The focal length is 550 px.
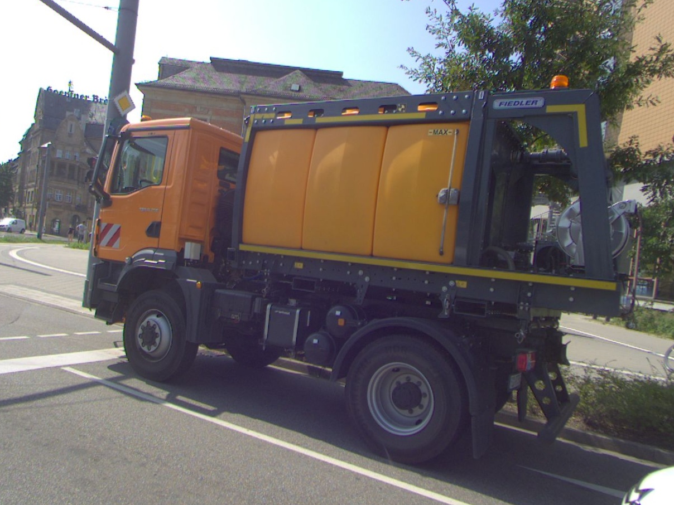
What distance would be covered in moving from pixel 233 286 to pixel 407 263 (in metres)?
2.83

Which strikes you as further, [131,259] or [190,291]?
[131,259]

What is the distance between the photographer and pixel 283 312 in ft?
18.3

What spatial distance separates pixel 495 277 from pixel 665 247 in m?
22.4

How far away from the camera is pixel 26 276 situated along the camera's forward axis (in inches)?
615

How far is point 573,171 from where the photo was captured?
6379mm

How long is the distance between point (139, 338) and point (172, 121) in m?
2.52

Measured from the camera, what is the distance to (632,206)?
15.4ft

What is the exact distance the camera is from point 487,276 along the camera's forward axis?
4496 millimetres

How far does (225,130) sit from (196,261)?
66.4 inches

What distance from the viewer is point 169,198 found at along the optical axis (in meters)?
6.23

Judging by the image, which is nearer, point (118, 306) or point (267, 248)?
point (267, 248)

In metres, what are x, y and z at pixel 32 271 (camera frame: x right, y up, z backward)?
(-9.89, -0.59, -16.90)

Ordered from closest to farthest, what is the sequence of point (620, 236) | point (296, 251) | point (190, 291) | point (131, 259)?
point (620, 236) → point (296, 251) → point (190, 291) → point (131, 259)

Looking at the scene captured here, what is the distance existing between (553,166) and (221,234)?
152 inches

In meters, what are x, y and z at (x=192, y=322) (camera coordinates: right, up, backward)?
(-1.56, -0.73, -5.81)

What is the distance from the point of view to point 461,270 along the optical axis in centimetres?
458

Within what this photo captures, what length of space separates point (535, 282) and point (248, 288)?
2958 millimetres

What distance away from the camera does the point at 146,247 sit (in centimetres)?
631

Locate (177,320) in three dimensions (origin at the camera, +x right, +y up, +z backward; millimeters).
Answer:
(-1788, -729, -5991)

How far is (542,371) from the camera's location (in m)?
4.81

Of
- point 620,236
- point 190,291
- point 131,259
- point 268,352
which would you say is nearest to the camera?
point 620,236

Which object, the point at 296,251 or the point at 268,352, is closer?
the point at 296,251
